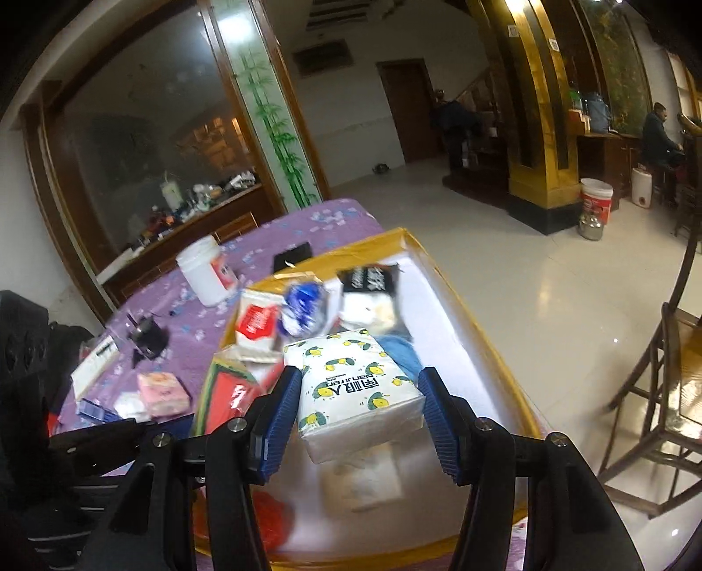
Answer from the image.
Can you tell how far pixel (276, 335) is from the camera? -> 277 millimetres.
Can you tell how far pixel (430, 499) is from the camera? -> 126 millimetres.
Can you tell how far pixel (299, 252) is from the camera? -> 490 millimetres.
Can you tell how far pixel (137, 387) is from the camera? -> 313 millimetres.
